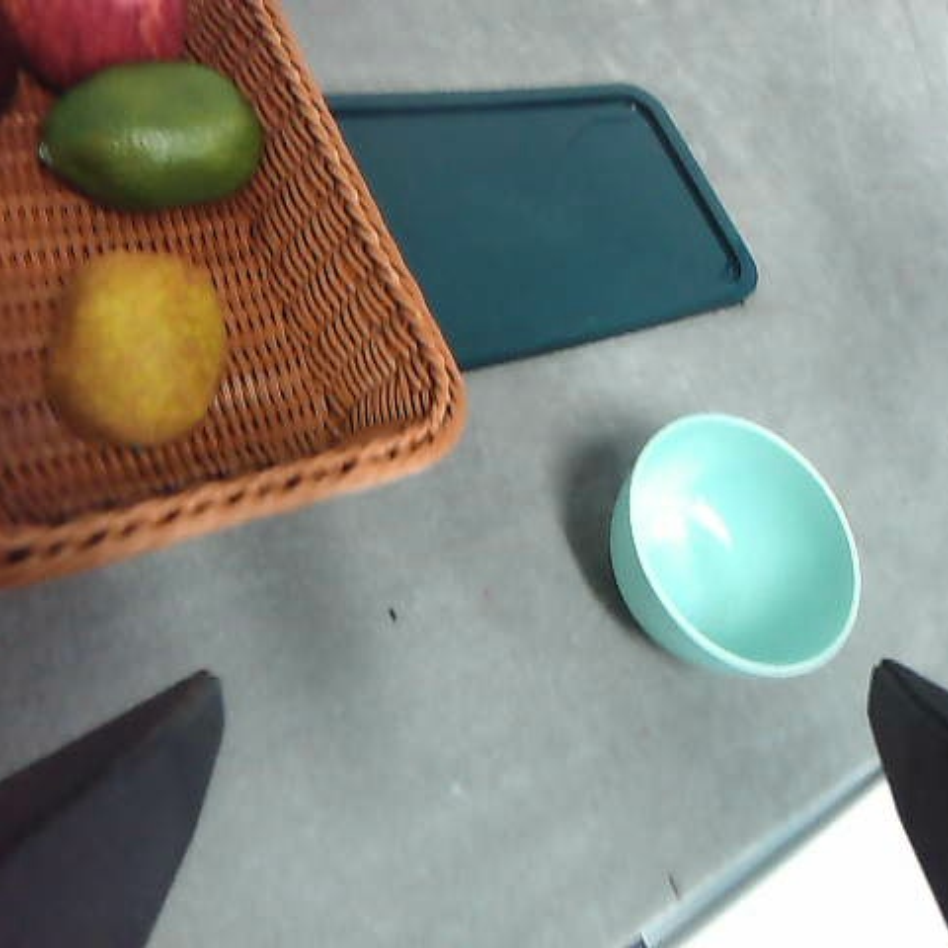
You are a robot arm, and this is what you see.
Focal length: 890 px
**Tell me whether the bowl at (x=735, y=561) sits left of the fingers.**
No

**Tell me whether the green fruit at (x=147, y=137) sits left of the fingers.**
Yes

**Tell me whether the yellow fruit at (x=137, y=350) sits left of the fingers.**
Yes

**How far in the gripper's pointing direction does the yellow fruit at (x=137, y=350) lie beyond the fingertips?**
~0.199 meters

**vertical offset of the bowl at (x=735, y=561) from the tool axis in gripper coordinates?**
0.125 meters down

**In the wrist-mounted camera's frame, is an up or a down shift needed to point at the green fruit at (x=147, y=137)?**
Up

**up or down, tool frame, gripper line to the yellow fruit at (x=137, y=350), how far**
0.003 meters up

